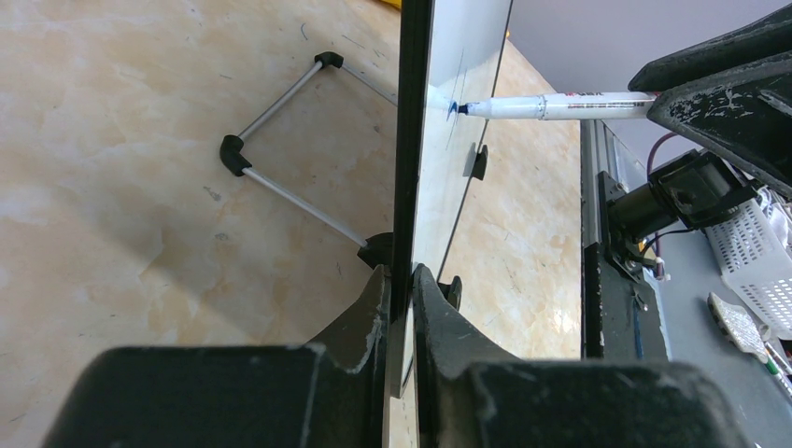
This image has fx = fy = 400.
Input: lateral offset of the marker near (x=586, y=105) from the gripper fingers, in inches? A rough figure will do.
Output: About 3 in to the right.
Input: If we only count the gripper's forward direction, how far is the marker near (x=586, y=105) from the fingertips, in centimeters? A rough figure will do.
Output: About 5 cm.
